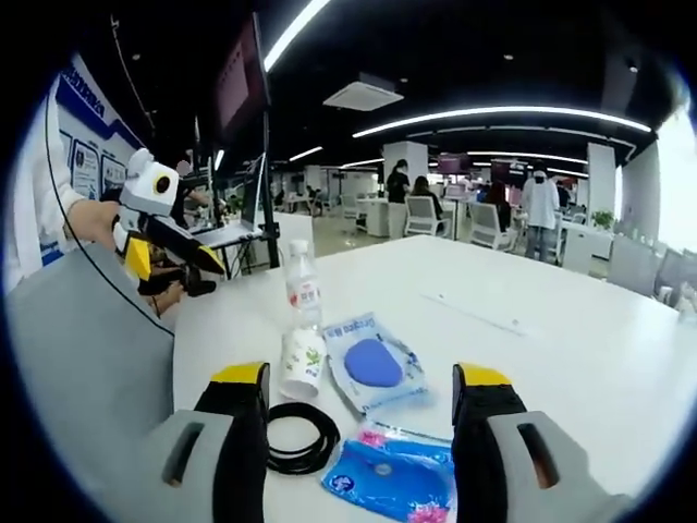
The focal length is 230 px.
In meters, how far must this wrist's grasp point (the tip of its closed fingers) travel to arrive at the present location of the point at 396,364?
0.223

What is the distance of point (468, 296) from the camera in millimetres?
536

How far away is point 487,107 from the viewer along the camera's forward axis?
2.882 meters

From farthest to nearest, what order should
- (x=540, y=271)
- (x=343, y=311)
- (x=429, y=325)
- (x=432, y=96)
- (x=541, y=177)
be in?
1. (x=432, y=96)
2. (x=541, y=177)
3. (x=540, y=271)
4. (x=343, y=311)
5. (x=429, y=325)

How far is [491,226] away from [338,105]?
2.978 meters

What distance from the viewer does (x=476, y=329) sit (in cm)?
40.1

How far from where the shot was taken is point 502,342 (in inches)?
13.78

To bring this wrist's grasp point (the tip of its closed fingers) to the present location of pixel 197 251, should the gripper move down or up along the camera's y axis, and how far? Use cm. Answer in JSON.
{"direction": "up", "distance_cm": 7.3}

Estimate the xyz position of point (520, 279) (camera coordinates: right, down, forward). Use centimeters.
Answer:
(52.4, 4.7, 61.3)

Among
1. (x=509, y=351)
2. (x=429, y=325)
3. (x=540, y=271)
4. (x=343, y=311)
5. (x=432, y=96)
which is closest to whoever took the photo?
(x=509, y=351)

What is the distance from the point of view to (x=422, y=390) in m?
0.264

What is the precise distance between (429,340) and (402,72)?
3499 millimetres

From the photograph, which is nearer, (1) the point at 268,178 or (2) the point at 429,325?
(2) the point at 429,325

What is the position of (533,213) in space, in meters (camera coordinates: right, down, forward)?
(1.929, -0.576, 1.957)

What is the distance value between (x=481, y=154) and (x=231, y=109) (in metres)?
5.693

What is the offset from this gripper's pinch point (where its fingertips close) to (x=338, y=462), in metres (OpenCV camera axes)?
(-0.032, 0.141, 0.037)

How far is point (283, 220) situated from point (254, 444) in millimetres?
2351

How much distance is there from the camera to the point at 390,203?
3.782 m

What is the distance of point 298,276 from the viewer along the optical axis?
381 mm

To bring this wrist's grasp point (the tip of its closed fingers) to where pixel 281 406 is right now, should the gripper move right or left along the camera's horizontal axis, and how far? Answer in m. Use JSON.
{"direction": "left", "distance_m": 0.110}

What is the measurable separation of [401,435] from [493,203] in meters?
2.748

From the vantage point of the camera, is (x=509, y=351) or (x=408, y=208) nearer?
(x=509, y=351)

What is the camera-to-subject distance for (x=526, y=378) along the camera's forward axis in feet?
0.838

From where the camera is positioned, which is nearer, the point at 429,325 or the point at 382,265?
the point at 429,325

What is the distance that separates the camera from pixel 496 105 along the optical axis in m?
2.788

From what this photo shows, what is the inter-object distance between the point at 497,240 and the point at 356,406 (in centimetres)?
263.4

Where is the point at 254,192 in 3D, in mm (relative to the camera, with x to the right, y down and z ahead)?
(-333, -233, 655)
